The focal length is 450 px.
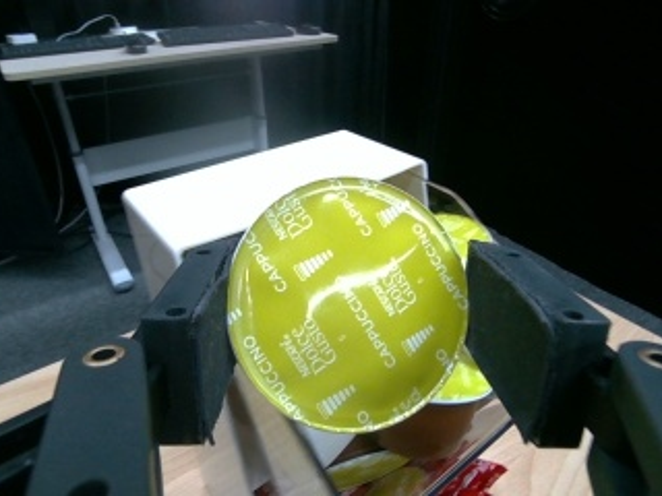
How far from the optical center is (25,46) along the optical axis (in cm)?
123.0

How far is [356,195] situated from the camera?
0.295ft

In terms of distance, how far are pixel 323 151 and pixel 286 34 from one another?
147.3cm

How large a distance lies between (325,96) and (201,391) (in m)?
2.323

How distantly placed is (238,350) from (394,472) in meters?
0.119

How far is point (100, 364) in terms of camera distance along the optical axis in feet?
0.203

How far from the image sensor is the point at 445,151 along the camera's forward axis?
1534mm

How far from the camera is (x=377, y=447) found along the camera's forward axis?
172mm

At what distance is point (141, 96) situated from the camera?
170.4 centimetres

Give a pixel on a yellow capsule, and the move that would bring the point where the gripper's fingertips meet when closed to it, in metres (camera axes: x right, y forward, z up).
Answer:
(346, 304), offset (-0.001, -0.029, -0.003)

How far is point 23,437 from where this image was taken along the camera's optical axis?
0.198 ft

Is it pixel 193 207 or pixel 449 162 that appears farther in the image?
pixel 449 162

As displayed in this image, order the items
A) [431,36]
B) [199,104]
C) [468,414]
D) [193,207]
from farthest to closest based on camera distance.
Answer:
1. [199,104]
2. [431,36]
3. [193,207]
4. [468,414]

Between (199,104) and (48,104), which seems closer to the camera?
(48,104)

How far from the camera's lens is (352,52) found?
219.1cm

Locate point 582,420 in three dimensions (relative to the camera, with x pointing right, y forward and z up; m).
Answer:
(0.040, 0.073, -0.027)

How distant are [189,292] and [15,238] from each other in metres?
1.721

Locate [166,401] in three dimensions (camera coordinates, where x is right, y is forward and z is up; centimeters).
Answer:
(-2.6, 6.9, -2.4)
